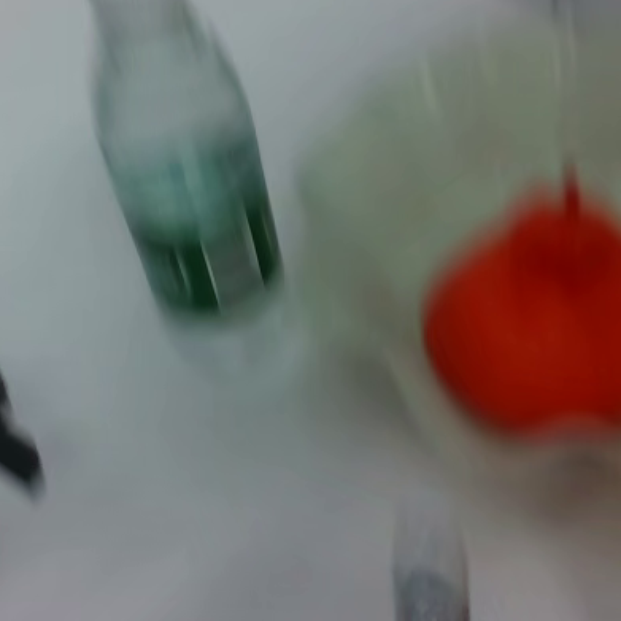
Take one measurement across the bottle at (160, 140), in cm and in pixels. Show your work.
Physical span ~ 5.7 cm
Opposite edges: (104, 153), (251, 120)
Span in pixels = sqrt((251 - 104)**2 + (153 - 120)**2) = 151 px
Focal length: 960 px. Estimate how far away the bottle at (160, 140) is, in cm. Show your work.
Distance = focal length * physical span / span in pixels = 960 * 5.7 / 151 = 36.2 cm
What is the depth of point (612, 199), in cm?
44.0
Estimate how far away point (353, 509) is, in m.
0.375
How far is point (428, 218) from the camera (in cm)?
44.6
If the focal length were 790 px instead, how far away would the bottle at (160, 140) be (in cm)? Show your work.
Distance = focal length * physical span / span in pixels = 790 * 5.7 / 151 = 29.8 cm
